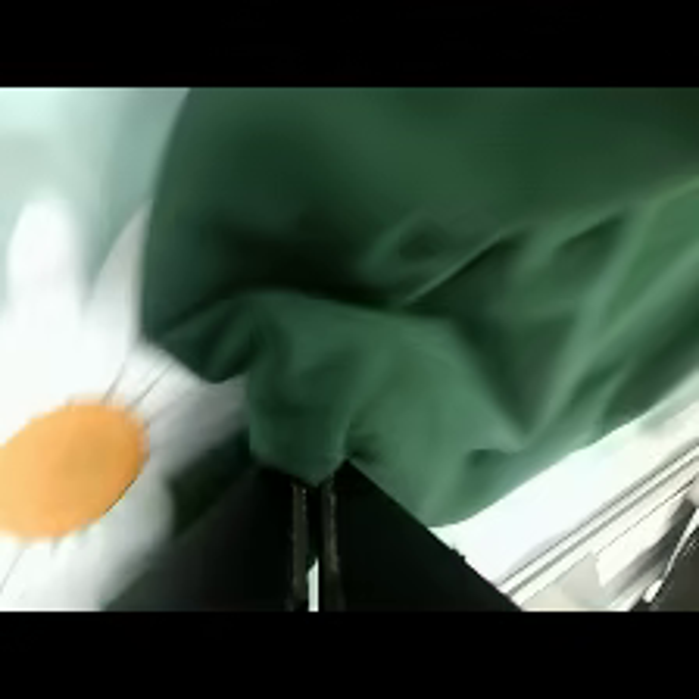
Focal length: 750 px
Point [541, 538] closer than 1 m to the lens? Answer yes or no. yes
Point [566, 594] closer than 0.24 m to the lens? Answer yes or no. no
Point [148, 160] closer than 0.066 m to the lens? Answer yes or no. no
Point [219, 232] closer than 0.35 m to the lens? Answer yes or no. yes
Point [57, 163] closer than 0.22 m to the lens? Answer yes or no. yes
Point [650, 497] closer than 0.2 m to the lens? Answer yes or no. no
